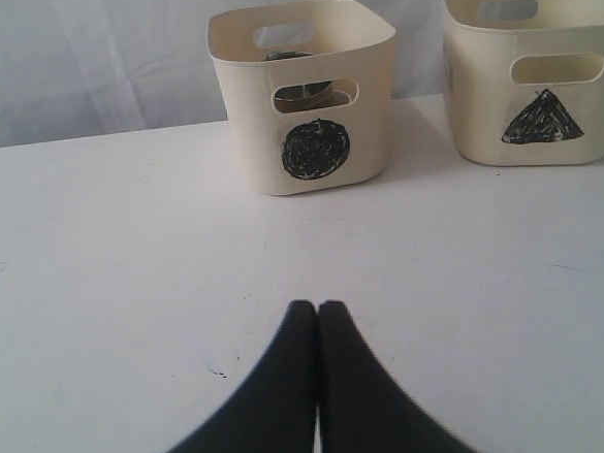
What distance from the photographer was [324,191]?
529 mm

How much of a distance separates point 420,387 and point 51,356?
0.842ft

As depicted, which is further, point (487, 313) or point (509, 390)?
point (487, 313)

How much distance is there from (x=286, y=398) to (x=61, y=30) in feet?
2.508

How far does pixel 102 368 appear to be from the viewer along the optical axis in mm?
357

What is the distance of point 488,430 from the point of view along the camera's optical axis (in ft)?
0.948

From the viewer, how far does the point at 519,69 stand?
492 mm

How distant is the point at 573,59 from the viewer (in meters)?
0.506

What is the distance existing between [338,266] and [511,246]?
14.5 cm

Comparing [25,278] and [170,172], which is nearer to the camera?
[25,278]

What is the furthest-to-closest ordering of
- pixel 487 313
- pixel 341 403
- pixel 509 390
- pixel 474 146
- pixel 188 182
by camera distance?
1. pixel 188 182
2. pixel 474 146
3. pixel 487 313
4. pixel 509 390
5. pixel 341 403

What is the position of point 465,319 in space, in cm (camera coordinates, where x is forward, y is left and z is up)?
(36.1, -11.5, -6.5)

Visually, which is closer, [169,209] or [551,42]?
[551,42]

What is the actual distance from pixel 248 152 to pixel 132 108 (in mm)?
353

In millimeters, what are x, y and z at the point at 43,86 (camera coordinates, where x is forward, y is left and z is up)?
(742, 374, 204)

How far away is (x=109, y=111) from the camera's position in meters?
0.767

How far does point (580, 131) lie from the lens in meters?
0.476

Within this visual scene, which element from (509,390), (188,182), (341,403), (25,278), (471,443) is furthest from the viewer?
(188,182)

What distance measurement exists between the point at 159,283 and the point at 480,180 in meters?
0.326

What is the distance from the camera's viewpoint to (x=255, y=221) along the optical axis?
0.494m

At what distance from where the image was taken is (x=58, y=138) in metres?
0.786

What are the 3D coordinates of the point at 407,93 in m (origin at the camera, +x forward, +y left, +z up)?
(0.775, -0.163, 0.206)

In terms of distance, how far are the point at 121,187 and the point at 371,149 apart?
28.6 cm
